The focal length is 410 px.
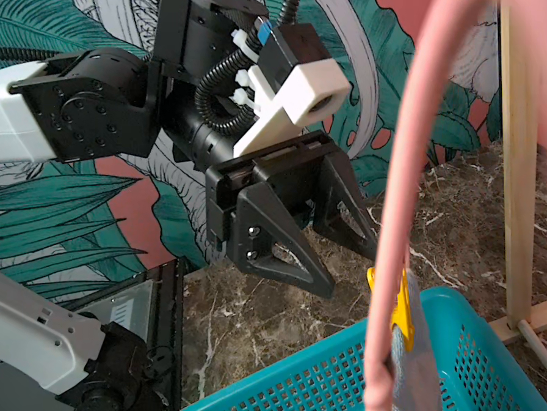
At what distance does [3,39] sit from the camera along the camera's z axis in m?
0.64

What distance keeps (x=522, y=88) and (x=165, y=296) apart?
0.67 meters

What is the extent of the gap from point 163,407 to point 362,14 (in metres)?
0.61

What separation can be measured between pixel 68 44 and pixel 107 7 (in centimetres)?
7.4

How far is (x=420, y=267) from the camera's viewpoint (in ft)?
1.97

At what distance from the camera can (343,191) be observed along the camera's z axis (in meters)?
0.29

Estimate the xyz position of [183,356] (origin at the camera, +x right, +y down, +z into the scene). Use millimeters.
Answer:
(-126, 213, 669)

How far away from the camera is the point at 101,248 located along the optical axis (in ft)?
2.73

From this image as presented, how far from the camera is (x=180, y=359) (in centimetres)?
66.5

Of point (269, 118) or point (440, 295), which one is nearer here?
point (269, 118)

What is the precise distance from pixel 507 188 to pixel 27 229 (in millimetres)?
756

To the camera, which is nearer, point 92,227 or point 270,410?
point 270,410

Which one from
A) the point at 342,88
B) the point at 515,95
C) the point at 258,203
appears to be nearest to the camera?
the point at 342,88

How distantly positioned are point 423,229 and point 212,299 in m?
0.37

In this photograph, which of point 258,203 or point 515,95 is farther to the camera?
point 515,95

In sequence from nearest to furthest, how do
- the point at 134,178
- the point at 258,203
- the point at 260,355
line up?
1. the point at 258,203
2. the point at 260,355
3. the point at 134,178

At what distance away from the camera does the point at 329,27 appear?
2.188ft

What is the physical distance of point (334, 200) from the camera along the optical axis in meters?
0.30

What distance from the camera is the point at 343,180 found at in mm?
292

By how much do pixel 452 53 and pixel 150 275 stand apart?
0.84 meters

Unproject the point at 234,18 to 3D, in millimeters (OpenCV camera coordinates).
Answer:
(-23, -117, 290)

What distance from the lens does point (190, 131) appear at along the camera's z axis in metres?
0.33

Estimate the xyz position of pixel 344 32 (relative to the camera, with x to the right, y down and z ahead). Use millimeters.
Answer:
(121, -267, 672)
